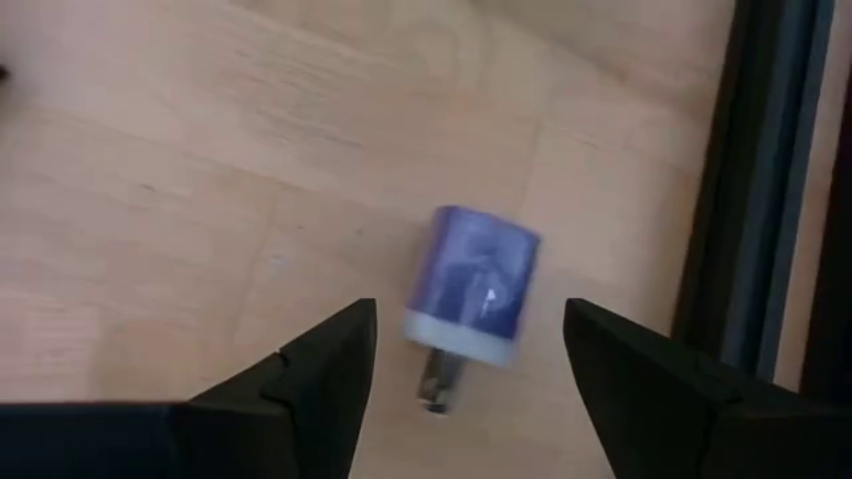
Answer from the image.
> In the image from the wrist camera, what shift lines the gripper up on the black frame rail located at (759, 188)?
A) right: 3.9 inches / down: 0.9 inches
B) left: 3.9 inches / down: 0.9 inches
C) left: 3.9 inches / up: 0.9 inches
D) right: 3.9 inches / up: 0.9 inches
D)
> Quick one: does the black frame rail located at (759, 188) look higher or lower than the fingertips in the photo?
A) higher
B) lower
A)
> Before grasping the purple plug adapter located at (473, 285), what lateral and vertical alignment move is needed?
Right: 0.0 inches / up: 0.2 inches.
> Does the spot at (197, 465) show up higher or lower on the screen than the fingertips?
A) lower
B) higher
A)
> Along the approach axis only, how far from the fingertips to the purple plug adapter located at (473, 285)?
0.2 inches.
